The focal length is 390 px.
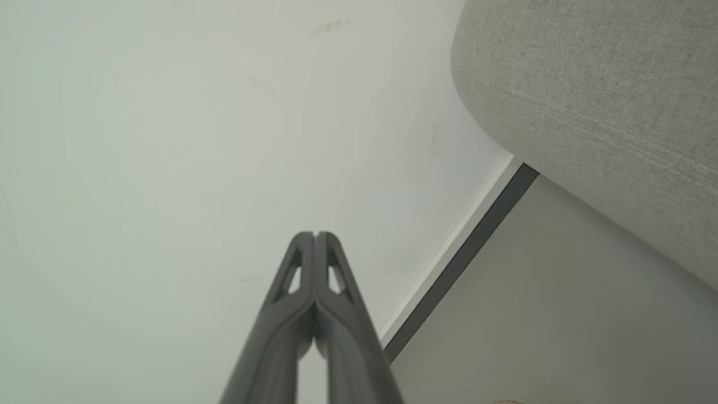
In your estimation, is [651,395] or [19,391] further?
[19,391]

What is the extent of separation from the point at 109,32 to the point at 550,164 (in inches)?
20.50

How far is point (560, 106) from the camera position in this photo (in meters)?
0.261

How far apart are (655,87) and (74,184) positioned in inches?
25.81

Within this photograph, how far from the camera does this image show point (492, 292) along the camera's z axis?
2.277 ft

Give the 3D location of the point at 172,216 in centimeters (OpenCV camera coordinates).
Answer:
(-29.5, 2.2, 57.5)

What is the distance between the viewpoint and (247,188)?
0.581 metres

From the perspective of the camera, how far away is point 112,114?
0.496 meters

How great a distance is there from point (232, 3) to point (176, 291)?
1.534 ft

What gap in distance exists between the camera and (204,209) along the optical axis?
58.0 centimetres

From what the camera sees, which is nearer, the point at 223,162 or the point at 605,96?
the point at 605,96

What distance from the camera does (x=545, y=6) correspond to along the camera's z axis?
10.98 inches

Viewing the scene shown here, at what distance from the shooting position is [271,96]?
1.746 ft

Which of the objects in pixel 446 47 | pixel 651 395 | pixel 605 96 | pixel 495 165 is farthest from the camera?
pixel 495 165

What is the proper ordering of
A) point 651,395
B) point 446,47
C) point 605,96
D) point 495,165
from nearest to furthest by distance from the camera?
1. point 605,96
2. point 651,395
3. point 446,47
4. point 495,165

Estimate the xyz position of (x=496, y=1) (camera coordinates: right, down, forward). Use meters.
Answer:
(0.115, -0.168, 0.337)

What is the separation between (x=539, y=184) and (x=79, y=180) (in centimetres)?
74.1

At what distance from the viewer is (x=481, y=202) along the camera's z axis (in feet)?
2.232

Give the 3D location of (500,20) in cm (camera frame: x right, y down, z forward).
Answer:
(11.5, -14.8, 32.8)

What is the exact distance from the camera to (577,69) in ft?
0.809

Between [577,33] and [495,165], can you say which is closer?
[577,33]

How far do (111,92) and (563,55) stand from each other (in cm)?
52.0

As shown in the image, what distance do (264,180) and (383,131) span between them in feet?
0.647
